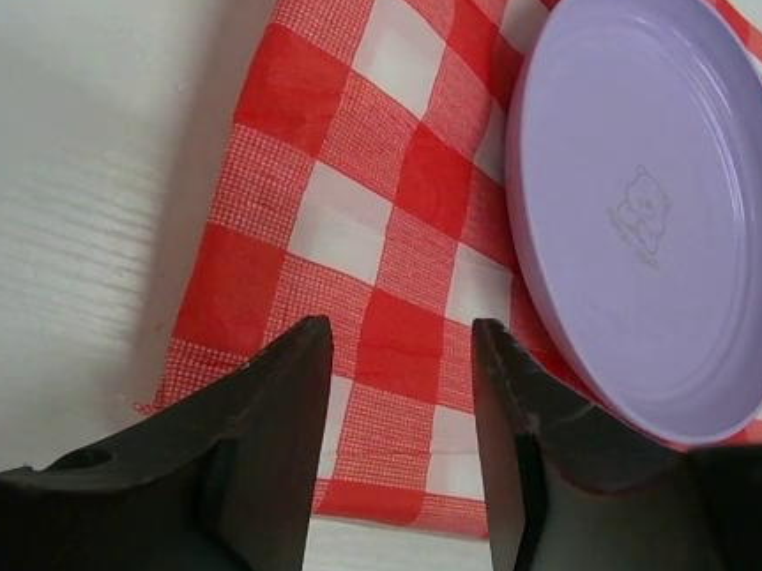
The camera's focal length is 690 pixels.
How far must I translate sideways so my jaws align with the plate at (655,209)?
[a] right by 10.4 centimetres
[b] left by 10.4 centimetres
[a] right by 10.4 centimetres
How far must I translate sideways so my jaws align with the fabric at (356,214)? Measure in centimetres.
left by 1.7 centimetres
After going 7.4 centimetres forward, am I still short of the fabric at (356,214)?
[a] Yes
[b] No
[b] No
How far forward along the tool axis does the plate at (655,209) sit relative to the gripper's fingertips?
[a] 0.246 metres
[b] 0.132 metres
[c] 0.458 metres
[b] 0.132 metres
